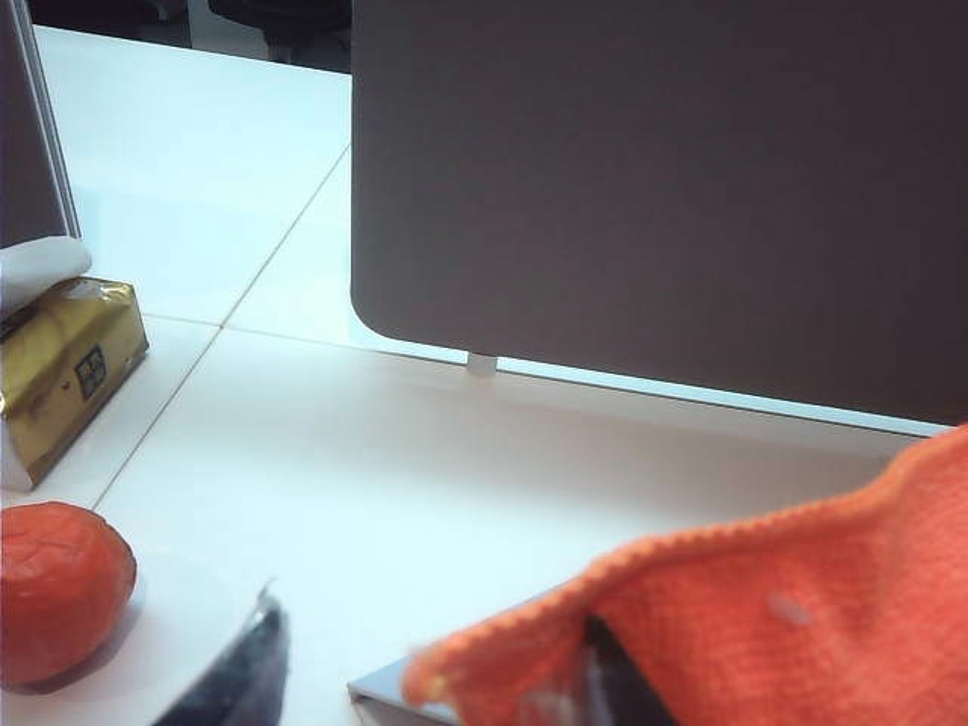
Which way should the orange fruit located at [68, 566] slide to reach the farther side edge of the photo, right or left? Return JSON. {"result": "right"}
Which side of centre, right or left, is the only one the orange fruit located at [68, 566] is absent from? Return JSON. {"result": "right"}
